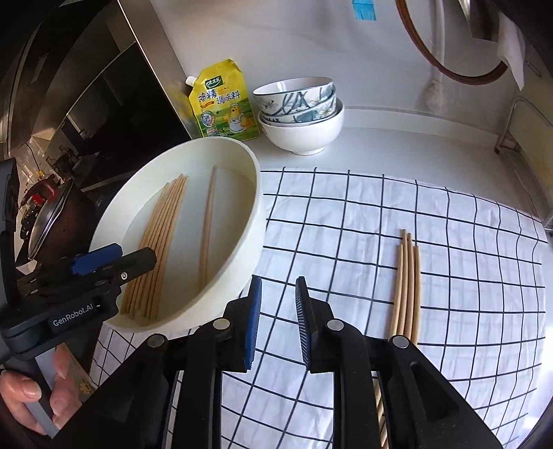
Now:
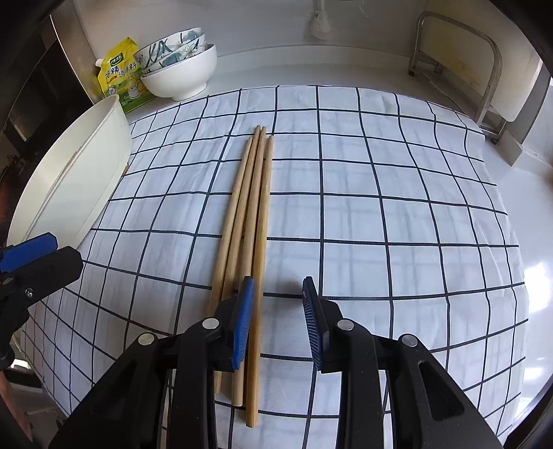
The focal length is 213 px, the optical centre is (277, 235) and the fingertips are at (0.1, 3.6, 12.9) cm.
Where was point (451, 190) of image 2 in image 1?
[516, 300]
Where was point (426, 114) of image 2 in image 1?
[515, 227]
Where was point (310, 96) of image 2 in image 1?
[443, 204]
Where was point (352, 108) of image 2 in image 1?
[469, 220]
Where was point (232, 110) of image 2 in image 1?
[376, 200]
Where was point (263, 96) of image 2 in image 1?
[405, 193]
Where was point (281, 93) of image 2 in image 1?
[421, 193]
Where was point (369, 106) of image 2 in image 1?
[481, 219]
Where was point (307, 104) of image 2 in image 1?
[440, 211]
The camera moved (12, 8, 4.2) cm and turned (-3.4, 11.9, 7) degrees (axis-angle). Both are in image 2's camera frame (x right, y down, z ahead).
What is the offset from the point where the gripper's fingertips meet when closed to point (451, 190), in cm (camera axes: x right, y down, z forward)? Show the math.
Match in image 1: (516, 300)
Lens distortion: too large to triangulate
Estimated depth: about 14.8 cm
Right of the camera: about 16.4 cm
Down from the camera: about -4.3 cm
Offset = (right, down, depth) - fingertips = (16.4, -4.3, 14.8) - (0.1, 3.6, 12.9) = (16.3, -7.9, 1.9) cm
Between the fingers? no
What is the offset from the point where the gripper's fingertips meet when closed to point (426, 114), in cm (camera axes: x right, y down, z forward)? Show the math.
Match in image 1: (515, 227)
Lens distortion: too large to triangulate
Estimated depth: about 17.1 cm
Right of the camera: about 17.2 cm
Down from the camera: about -14.1 cm
Offset = (right, down, depth) - fingertips = (17.2, -14.1, 17.1) - (0.1, 3.6, 12.9) = (17.1, -17.7, 4.2) cm
Between the fingers? no
